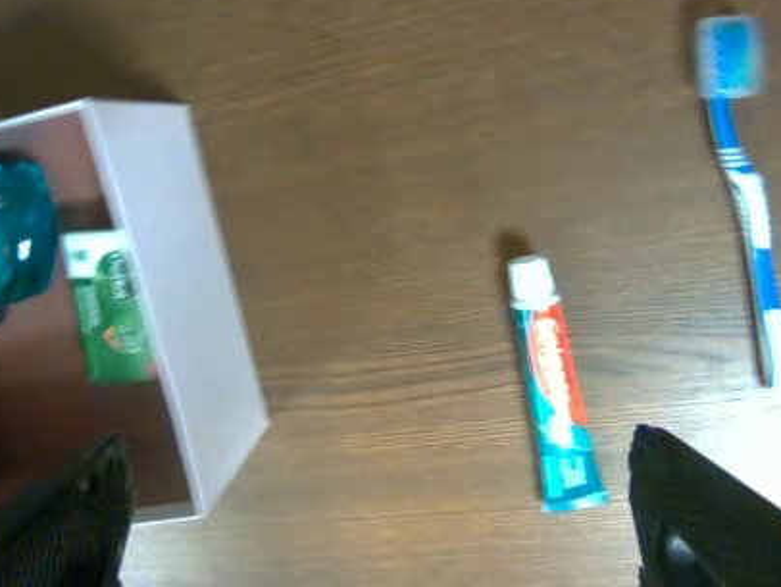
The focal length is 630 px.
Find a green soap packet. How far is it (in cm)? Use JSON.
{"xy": [95, 249], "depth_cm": 33.8}
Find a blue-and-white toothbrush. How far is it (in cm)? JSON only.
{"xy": [728, 35], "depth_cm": 28.2}
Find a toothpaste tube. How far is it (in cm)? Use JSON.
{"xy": [574, 489], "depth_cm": 33.2}
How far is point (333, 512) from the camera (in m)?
0.37
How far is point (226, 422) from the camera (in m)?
0.32
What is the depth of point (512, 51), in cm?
30.8
